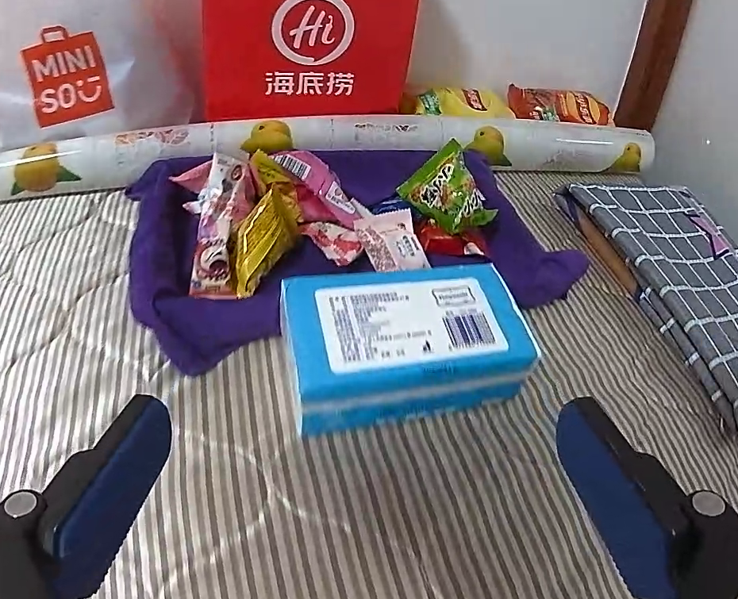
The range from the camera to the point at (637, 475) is 8 cm.
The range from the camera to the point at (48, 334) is 32 cm.
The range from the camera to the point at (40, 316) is 34 cm.
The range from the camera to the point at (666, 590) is 6 cm.
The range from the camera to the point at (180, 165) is 44 cm.
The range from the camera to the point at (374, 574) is 25 cm.
